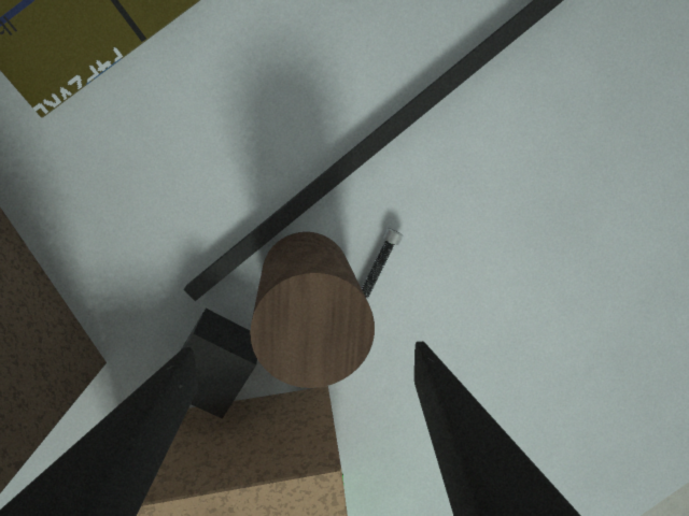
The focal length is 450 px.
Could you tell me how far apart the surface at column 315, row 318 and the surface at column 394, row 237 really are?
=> About 8 centimeters
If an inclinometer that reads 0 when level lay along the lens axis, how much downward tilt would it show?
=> About 74°
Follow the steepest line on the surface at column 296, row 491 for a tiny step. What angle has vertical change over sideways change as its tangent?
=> About 0°
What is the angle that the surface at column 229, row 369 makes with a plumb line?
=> About 90°
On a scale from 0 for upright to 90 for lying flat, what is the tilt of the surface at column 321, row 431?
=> About 0°
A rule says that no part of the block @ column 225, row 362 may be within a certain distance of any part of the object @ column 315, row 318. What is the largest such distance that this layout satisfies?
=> About 2 centimeters
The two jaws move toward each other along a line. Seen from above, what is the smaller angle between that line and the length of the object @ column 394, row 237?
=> About 64°
